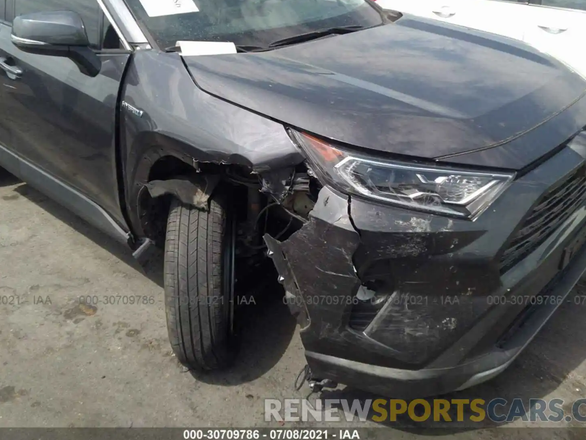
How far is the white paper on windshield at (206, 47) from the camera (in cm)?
235.2
